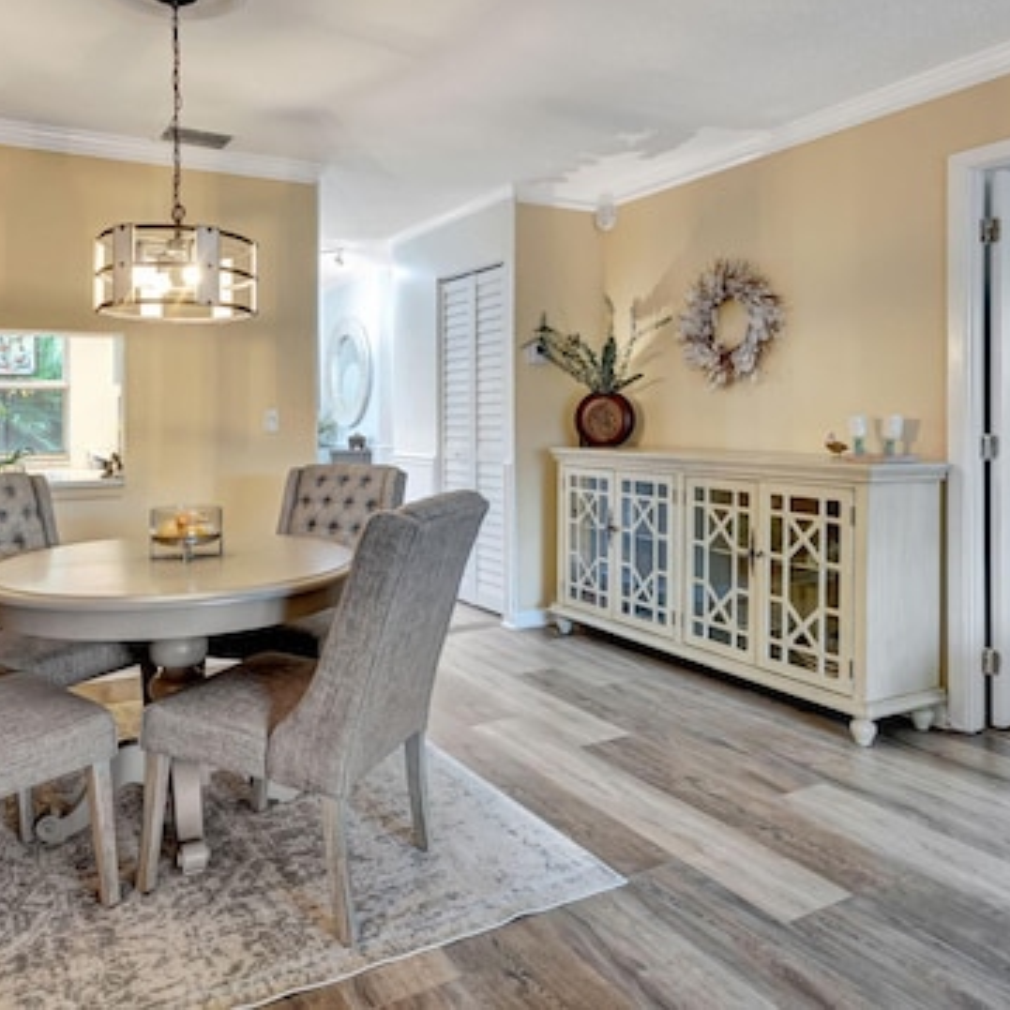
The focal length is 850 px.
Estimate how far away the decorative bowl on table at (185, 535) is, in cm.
258.0
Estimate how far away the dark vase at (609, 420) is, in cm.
455.5
